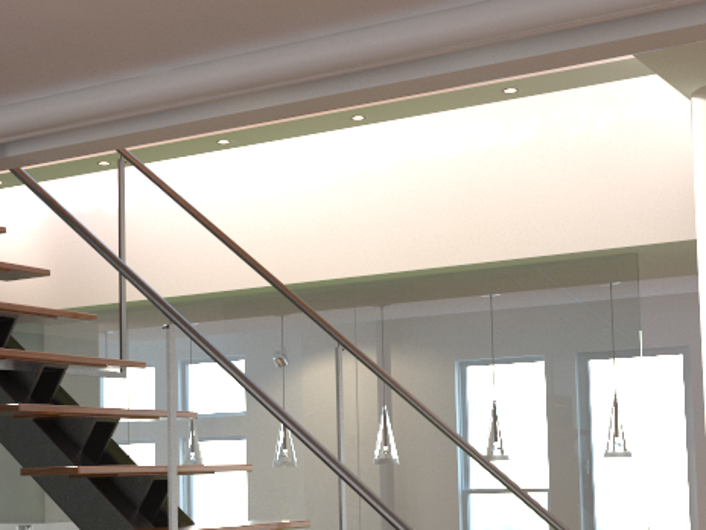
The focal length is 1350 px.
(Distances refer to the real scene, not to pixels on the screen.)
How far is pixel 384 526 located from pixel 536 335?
990mm

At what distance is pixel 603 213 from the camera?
491 centimetres

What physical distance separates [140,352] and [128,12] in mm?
3683

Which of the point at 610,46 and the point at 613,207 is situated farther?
the point at 613,207

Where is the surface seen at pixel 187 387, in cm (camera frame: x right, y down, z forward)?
(-73, 54, 594)

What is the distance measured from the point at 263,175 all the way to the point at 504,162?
109 centimetres

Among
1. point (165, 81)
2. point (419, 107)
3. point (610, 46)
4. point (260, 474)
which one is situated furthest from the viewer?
point (260, 474)

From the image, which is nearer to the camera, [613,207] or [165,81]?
[165,81]

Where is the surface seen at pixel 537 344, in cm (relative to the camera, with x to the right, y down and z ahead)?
(70, 31, 513)

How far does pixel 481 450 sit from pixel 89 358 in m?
1.81

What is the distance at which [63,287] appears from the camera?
20.3 ft

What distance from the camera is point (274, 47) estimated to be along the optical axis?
9.02ft

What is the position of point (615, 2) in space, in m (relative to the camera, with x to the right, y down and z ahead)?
(0.46, -0.45, 2.39)

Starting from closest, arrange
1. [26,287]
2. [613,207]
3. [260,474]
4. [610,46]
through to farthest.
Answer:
1. [610,46]
2. [613,207]
3. [260,474]
4. [26,287]

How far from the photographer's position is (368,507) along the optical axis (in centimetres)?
541

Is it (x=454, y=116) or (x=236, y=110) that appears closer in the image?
(x=236, y=110)

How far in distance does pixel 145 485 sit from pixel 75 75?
1.22m

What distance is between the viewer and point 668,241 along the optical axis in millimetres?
4782

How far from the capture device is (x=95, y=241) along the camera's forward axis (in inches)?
132

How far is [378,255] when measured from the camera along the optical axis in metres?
5.36

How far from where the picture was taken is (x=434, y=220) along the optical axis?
5258 mm

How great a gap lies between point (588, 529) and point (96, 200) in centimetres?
267

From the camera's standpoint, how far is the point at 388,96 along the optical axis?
113 inches
